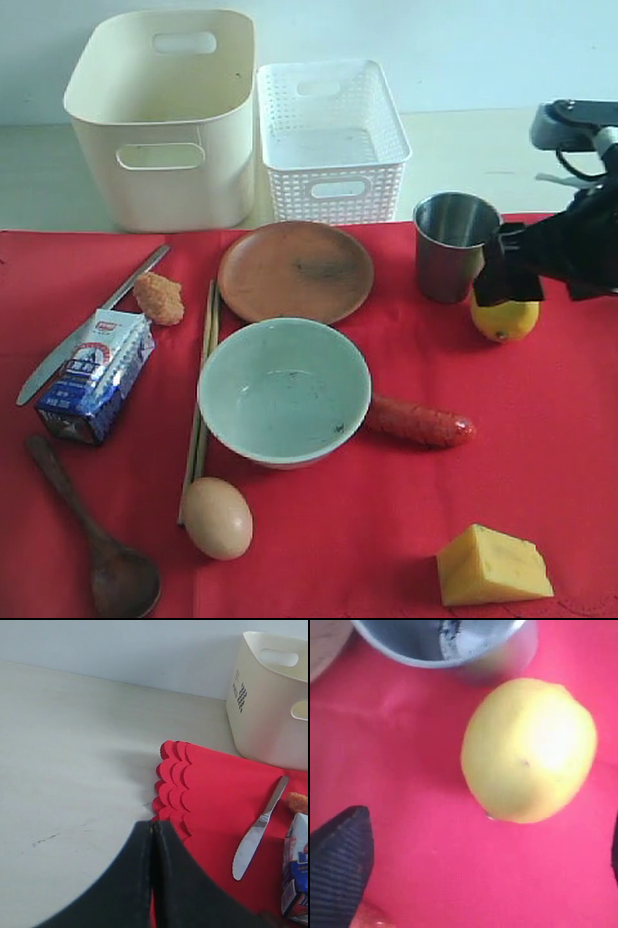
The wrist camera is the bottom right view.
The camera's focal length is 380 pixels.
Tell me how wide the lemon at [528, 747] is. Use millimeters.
60 millimeters

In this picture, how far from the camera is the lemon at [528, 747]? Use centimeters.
14.7 centimeters

